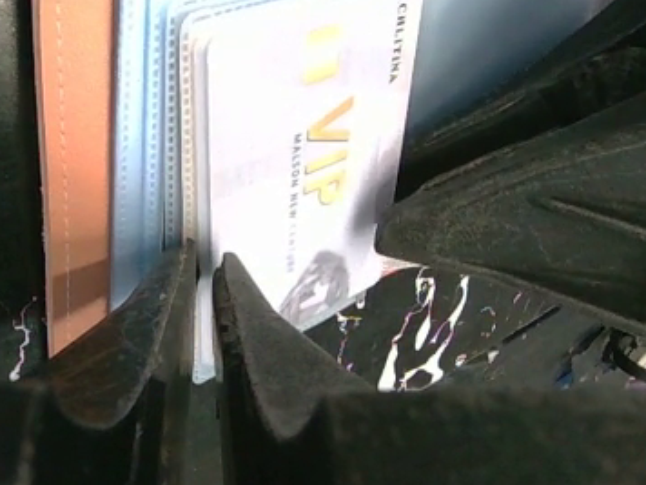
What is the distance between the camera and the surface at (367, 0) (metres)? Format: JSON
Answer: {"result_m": 0.142}
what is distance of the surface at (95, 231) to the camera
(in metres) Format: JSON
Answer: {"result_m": 0.133}
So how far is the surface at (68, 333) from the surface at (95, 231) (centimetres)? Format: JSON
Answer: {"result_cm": 2.6}
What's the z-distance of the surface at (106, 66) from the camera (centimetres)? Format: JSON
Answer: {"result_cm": 11.6}
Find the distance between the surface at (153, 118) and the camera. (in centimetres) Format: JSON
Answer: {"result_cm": 12.4}
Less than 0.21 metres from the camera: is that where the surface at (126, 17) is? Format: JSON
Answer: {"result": true}
